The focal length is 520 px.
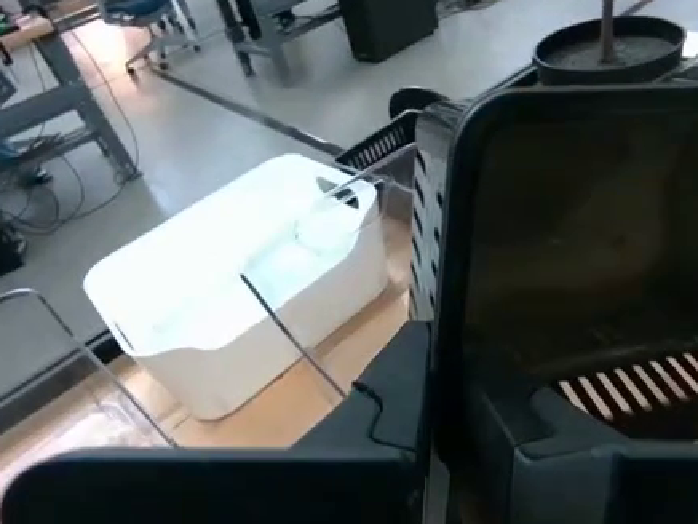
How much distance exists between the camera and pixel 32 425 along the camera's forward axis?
0.406 metres

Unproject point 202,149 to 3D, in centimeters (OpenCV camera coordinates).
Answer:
(-82.7, -64.0, 300.0)

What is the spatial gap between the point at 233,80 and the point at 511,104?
158.74 inches

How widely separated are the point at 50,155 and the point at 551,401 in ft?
11.985

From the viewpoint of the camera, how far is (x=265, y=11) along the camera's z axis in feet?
10.373

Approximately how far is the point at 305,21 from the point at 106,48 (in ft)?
6.114

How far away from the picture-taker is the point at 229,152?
9.453 ft

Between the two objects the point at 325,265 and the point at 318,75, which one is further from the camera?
the point at 318,75

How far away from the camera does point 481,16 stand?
3.514m

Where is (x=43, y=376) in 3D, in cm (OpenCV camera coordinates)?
(-23.2, 8.7, 41.2)

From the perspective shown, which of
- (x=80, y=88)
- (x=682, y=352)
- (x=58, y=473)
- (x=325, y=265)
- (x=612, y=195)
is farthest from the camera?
(x=80, y=88)

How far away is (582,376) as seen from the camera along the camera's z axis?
0.177 m

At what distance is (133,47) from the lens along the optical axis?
4.320 metres

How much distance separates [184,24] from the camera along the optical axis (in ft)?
14.328

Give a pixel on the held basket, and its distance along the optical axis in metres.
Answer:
[642, 317], 0.181 metres

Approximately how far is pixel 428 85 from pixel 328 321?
2737 mm

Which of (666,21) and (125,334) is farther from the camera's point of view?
(666,21)

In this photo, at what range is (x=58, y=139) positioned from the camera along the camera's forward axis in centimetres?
320.4
